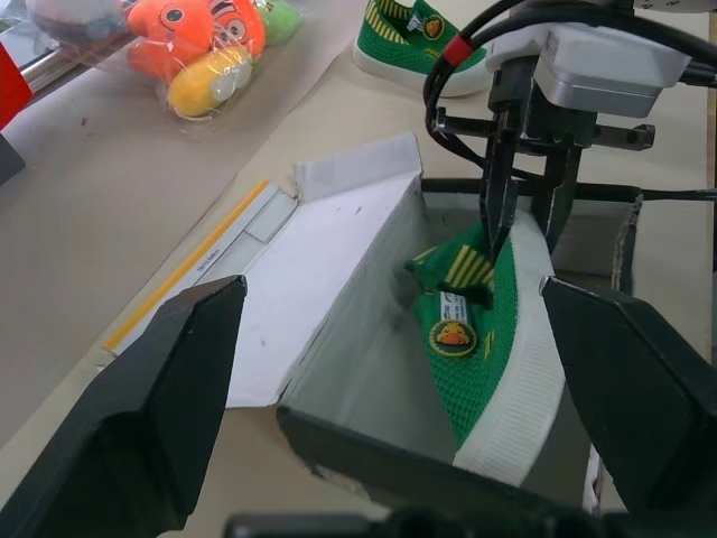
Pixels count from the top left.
What's the spatial distance between point (253, 392) and point (239, 47)?
Options: 3 inches | 29 inches | 7 inches | 14 inches
14 inches
Of point (700, 242) and point (205, 306), which lies nearer to the camera?
Options: point (700, 242) | point (205, 306)
point (205, 306)
What's the camera depth reading for point (239, 47)?
Options: 10 inches | 7 inches | 4 inches | 17 inches
17 inches
How far is point (137, 142) from point (205, 306)?
Options: 25 inches | 16 inches | 10 inches | 6 inches
16 inches
What's the distance between point (404, 491) and point (566, 340)?
Options: 2 inches | 4 inches
4 inches
Is point (253, 392) nearer the camera than point (404, 491) is?
Options: Yes | No
No
